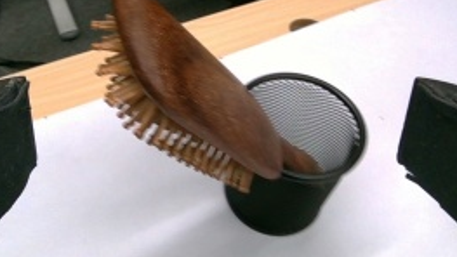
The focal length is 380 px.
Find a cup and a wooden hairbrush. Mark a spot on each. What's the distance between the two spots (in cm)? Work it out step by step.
Cup: pixel (313, 115), depth ≈ 29.0 cm
Wooden hairbrush: pixel (186, 105), depth ≈ 13.9 cm
Gap across the image ≈ 9.6 cm
Depth gap = 29.0 - 13.9 = 15.1 cm
Distance = √(gap across the image² + depth gap²) = √(9.6² + 15.1²) = 17.9 cm
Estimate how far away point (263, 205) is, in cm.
27.1
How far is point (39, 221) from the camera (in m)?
0.300
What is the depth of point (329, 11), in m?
0.533
